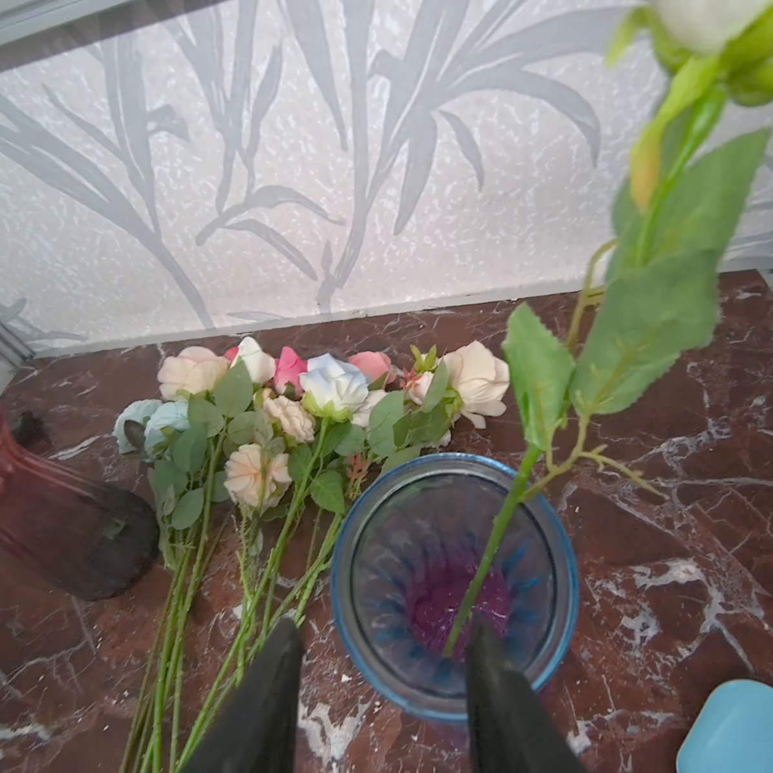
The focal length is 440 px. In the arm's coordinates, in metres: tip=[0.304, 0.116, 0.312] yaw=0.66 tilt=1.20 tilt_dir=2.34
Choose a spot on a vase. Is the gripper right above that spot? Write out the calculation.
Vase: pixel (76, 527)
Spot straight below the gripper: (434, 699)
Offset right in the picture ≈ -0.331 m
Offset up in the picture ≈ 0.152 m
Picture right, in the arm's axes = (cos(yaw), sin(yaw)) = (cos(0.66), sin(0.66)) = (0.790, 0.613)
Picture up, in the arm's axes = (-sin(yaw), cos(yaw)) = (-0.613, 0.790)
Move = offset right × picture right + offset up × picture up = -0.331 × (0.790, 0.613) + 0.152 × (-0.613, 0.790) = (-0.355, -0.083) m
Target = tip + move = (0.304, 0.116) + (-0.355, -0.083) = (-0.051, 0.033) m
Distance to move = √((-0.355)² + (-0.083)²) = 0.365 m
Lined up (within 0.02 m)? 0.365 ≥ 0.02, so no
